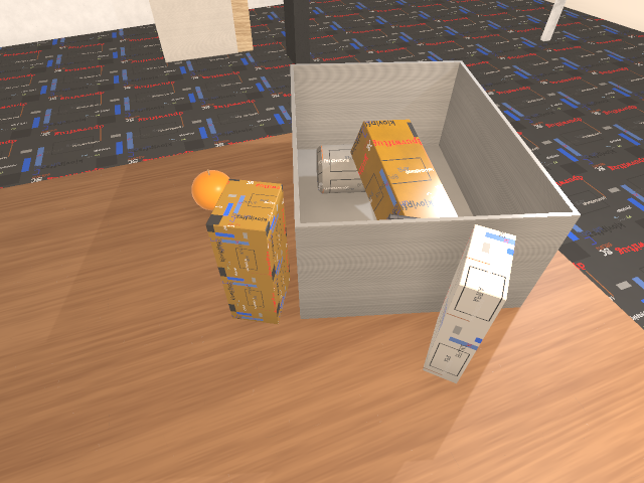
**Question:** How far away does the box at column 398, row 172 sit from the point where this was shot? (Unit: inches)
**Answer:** 21.2 inches

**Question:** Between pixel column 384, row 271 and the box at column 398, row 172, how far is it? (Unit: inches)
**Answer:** 6.1 inches

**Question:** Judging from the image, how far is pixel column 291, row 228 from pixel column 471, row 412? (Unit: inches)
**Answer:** 14.2 inches

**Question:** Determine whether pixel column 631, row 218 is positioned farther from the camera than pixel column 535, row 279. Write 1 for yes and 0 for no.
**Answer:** 1

